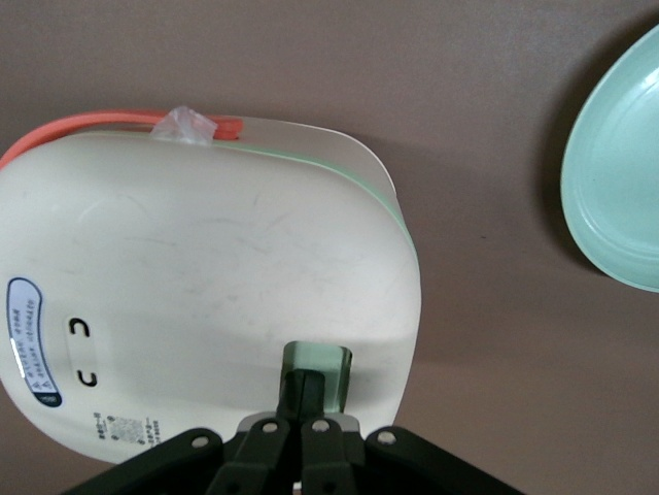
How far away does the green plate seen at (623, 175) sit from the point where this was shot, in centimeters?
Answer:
28.0 centimeters
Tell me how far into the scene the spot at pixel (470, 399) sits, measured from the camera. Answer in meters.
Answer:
0.378 meters
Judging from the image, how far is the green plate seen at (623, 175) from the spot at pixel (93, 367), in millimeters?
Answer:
342 millimeters
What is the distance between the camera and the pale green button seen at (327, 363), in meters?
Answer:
0.150 meters
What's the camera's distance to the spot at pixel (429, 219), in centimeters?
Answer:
31.2 centimeters
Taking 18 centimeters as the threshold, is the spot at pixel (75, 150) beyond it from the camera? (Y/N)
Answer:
N
